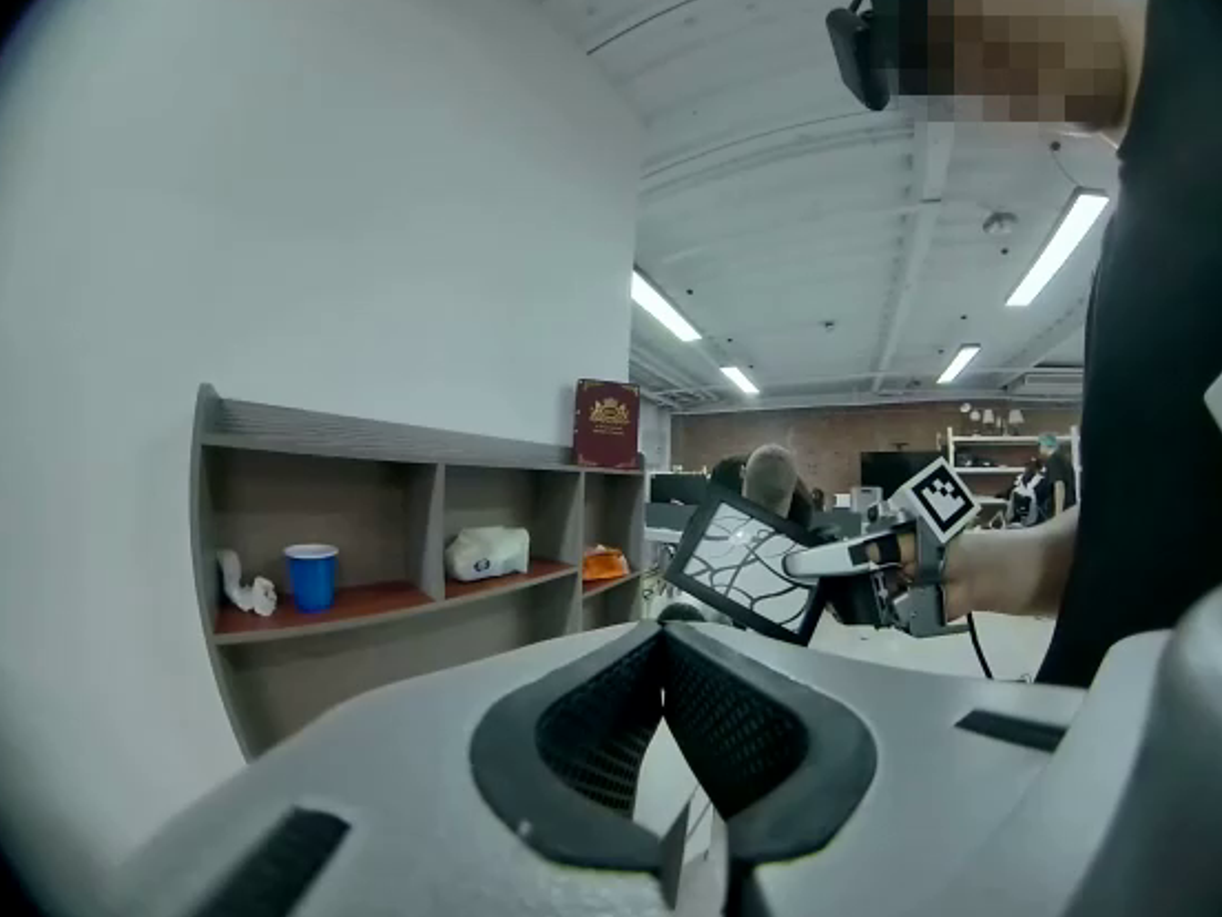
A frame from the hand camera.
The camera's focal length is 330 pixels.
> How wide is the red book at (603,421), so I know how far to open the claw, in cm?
16.3 cm
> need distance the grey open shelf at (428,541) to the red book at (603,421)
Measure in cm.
49.7 cm
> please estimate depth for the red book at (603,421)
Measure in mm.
834 mm
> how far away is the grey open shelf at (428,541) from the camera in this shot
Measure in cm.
43.9 cm
